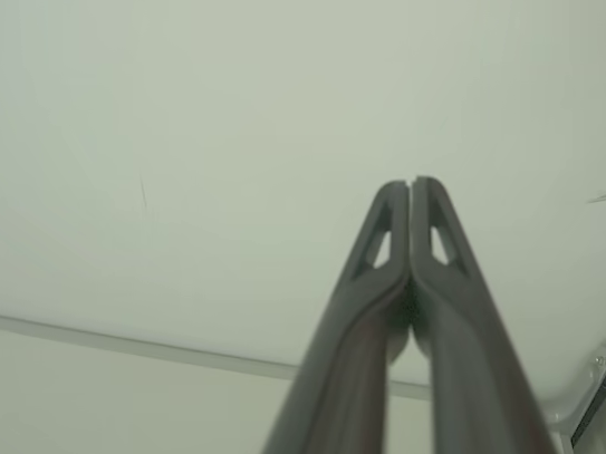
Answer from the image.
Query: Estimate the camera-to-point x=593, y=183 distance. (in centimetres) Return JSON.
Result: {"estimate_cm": 77.7}
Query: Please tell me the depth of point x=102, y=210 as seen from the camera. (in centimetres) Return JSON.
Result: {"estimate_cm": 94.0}
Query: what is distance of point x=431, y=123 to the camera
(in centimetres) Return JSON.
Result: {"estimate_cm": 76.3}
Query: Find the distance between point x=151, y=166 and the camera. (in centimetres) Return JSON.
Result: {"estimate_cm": 87.5}
